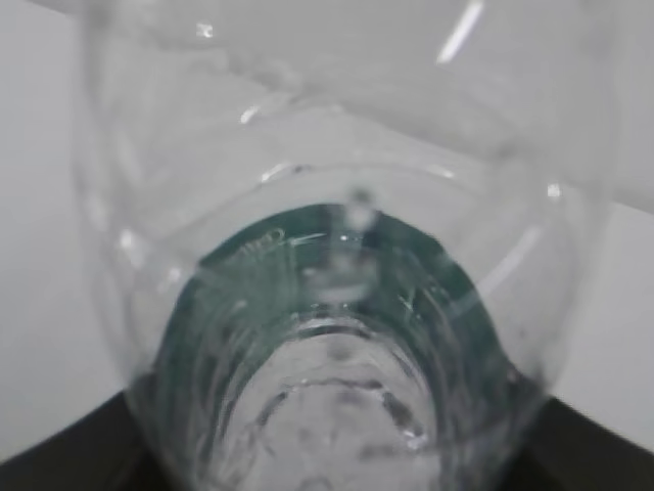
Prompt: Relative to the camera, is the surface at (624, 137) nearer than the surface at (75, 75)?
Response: yes

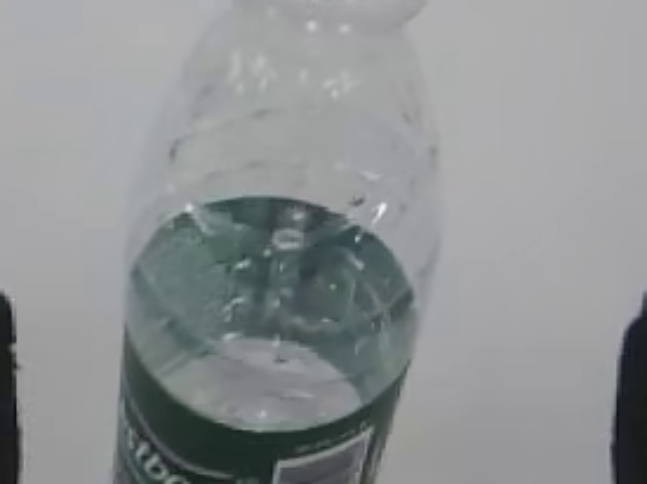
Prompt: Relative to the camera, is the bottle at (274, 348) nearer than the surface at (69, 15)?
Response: yes

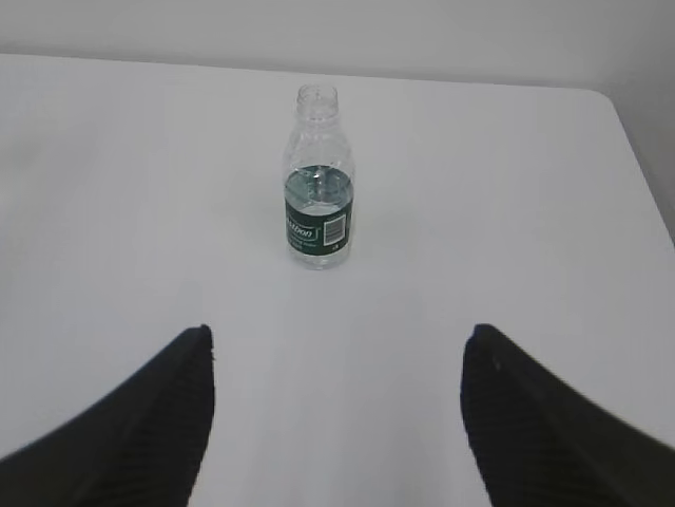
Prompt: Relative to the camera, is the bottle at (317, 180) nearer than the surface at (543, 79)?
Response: yes

